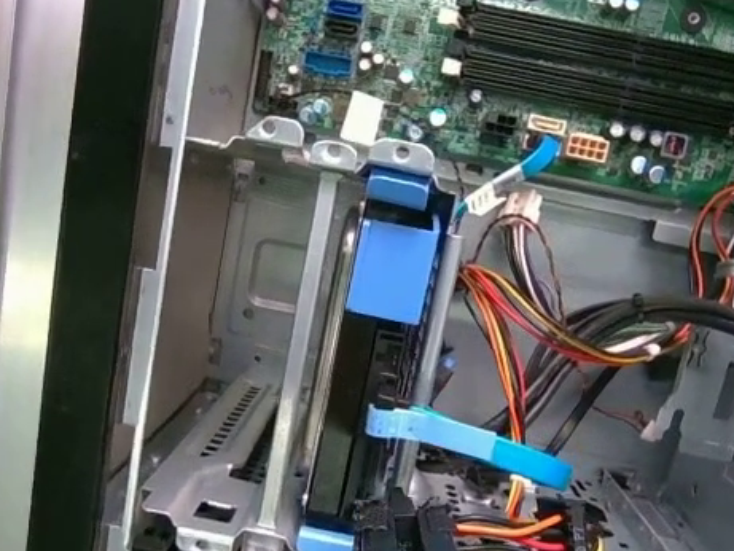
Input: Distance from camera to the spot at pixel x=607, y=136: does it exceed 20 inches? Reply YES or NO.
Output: NO
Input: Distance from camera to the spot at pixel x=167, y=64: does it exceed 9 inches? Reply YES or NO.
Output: NO
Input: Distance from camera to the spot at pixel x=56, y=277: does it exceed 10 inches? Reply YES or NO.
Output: NO
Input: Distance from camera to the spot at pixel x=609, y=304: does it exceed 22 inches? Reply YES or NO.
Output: NO
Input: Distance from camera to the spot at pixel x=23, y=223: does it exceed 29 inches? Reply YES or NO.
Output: NO
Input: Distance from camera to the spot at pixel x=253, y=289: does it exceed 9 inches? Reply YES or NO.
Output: YES
